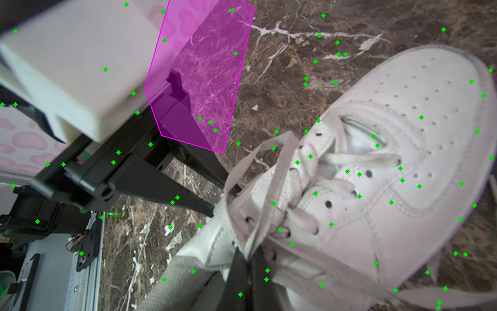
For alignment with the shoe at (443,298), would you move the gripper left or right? Confirmed: right.
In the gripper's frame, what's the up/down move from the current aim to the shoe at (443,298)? Nudge it 0.025 m down.
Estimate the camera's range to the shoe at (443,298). Close to 0.099 m.
